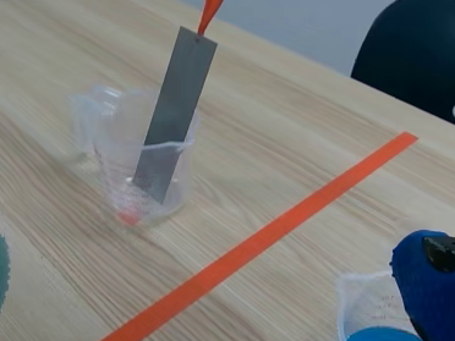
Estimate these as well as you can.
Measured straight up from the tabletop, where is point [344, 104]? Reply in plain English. It's 0.0 inches up.
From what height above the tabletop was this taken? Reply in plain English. The camera is at 11.8 inches.
